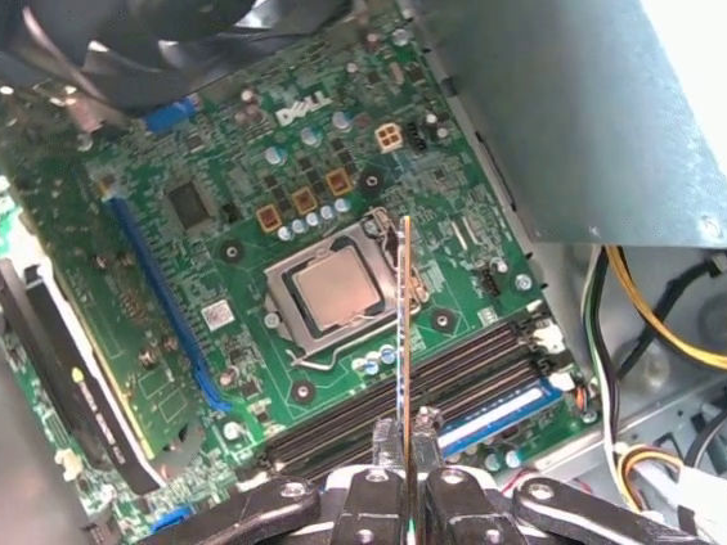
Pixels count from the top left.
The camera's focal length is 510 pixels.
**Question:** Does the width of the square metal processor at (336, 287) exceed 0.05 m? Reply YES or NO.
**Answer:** NO.

